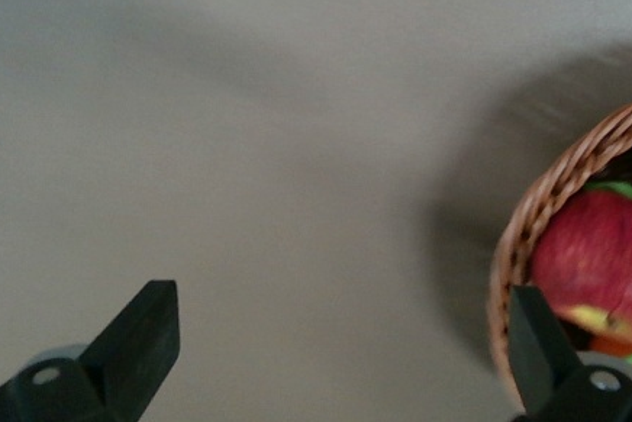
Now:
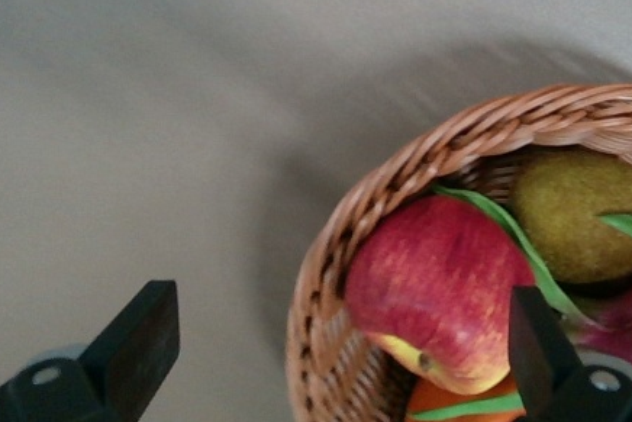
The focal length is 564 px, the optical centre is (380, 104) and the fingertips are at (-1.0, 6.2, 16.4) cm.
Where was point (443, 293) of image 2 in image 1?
[622, 268]
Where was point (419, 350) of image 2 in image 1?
[607, 314]
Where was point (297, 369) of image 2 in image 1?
[502, 346]
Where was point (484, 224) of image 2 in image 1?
out of view
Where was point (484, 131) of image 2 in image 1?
[622, 134]
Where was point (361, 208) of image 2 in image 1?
[533, 213]
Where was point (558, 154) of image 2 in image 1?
out of view
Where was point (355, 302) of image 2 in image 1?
[549, 286]
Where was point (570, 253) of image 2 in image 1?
out of view
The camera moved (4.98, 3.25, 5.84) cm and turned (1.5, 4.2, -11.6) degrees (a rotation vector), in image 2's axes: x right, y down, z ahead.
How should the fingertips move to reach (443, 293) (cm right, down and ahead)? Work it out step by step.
Same point in image 1: (622, 268)
Lens distortion: small
Corrected for the turn = (622, 268) rotated by (-1.5, -4.2, 11.6) degrees = (538, 320)
Shift in x = 538 - 443 = 95 px
Pixels from centre = 538 - 380 = 158 px
Depth = (focal length × move right - pixels from centre × move ahead) / shift = (564 × 4.98 - 158 × 5.84) / 95 = (2808.72 - 922.72) / 95 = 1886 / 95 = 19.9 cm
Right of the camera = (x - centre x) × depth / focal length = (443 - 380) × 19.9 / 564 = 2.2 cm
Down from the camera = (y - centre y) × depth / focal length = (293 - 104) × 19.9 / 564 = 6.7 cm
Offset = (right, down, depth) - fingertips = (2.2, 6.7, 19.9) - (-1.0, 6.2, 16.4) = (3.2, 0.5, 3.5) cm
Would closing now pinch that exact spot? no
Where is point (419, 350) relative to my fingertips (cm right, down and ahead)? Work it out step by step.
Same point in image 1: (607, 314)
Lens distortion: small
Corrected for the turn = (607, 314) rotated by (-1.5, -4.2, 11.6) degrees = (516, 363)
Shift in x = 516 - 419 = 97 px
Pixels from centre = 516 - 380 = 136 px
Depth = (focal length × move right - pixels from centre × move ahead) / shift = (564 × 4.98 - 136 × 5.84) / 97 = (2808.72 - 794.24) / 97 = 2014.48 / 97 = 20.8 cm
Right of the camera = (x - centre x) × depth / focal length = (419 - 380) × 20.8 / 564 = 1.4 cm
Down from the camera = (y - centre y) × depth / focal length = (350 - 104) × 20.8 / 564 = 9.1 cm
Offset = (right, down, depth) - fingertips = (1.4, 9.1, 20.8) - (-1.0, 6.2, 16.4) = (2.4, 2.9, 4.4) cm
Would closing now pinch that exact spot? no
